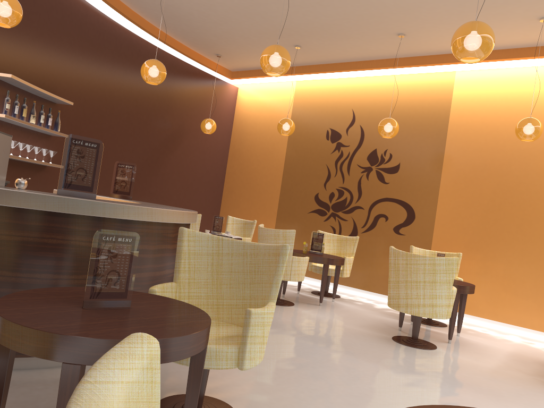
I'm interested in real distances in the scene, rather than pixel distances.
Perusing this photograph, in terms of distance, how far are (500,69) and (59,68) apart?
6424 mm

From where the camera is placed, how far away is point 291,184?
9.23m

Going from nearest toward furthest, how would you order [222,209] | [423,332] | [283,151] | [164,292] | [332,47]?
[164,292] → [423,332] → [332,47] → [283,151] → [222,209]

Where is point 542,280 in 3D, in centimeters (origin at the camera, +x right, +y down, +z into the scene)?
(377, 107, 658)

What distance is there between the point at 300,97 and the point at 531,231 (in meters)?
4.77

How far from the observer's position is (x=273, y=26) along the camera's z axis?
7.18m

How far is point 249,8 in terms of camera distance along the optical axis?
666 cm

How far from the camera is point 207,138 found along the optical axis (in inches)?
382

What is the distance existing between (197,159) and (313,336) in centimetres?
558

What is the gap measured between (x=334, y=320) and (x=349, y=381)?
2.15 meters

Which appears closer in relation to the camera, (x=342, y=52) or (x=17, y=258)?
(x=17, y=258)

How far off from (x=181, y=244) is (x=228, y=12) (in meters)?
5.00

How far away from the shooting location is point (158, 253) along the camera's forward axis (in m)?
3.57

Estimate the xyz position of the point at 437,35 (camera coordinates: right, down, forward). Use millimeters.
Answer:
(2336, -2374, 6651)

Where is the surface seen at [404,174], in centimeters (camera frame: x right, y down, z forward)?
(222, -50, 791)

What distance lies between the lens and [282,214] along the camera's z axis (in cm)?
928

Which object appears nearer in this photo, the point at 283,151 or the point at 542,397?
the point at 542,397

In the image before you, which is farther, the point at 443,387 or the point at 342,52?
the point at 342,52

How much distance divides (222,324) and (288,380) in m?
0.88

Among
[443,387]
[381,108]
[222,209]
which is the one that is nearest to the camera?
[443,387]

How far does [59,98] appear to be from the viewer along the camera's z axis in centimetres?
610

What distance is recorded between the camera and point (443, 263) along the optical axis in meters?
4.81

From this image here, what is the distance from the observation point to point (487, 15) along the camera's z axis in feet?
19.1
